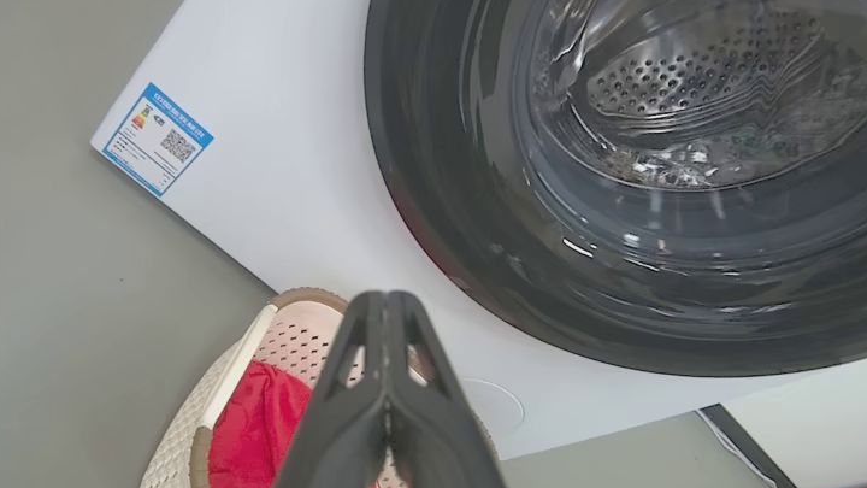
- Can I get the width of the blue-edged label? Answer in cm. Tell me briefly.
- That'd be about 6.8 centimetres.
